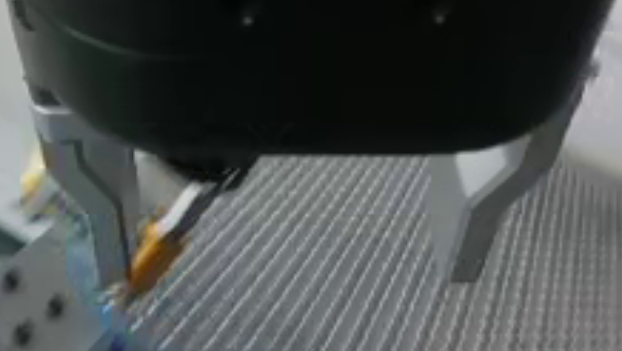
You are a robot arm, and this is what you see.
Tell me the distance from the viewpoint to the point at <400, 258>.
26.5in.

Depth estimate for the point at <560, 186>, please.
About 36.8in from the camera.

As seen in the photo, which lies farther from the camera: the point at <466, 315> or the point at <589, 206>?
the point at <589, 206>

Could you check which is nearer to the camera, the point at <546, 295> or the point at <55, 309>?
Looks like the point at <55, 309>.

